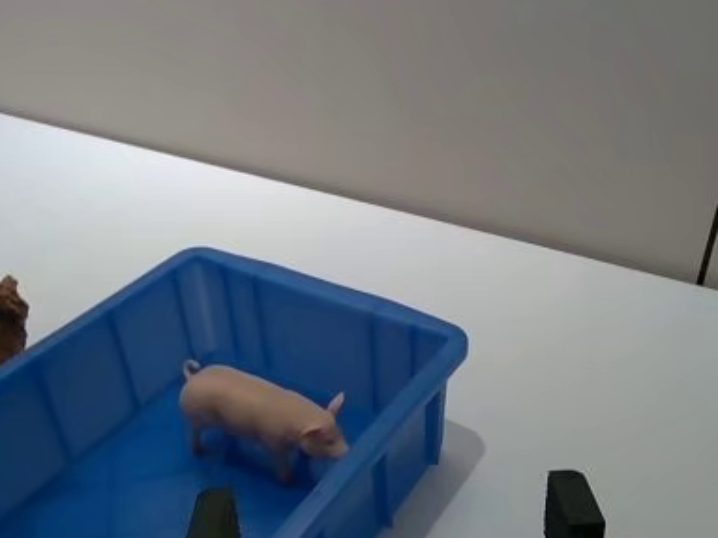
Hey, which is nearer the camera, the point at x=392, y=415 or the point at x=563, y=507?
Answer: the point at x=563, y=507
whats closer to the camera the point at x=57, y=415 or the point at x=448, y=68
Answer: the point at x=57, y=415
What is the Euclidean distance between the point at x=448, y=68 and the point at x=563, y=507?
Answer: 43.2 centimeters
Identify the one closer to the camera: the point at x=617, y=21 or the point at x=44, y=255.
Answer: the point at x=617, y=21
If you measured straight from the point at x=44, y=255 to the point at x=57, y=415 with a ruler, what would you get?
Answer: 24.1 centimeters
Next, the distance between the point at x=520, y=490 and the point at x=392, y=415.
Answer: 9.6 centimeters
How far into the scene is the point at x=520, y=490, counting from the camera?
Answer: 35.4 centimeters
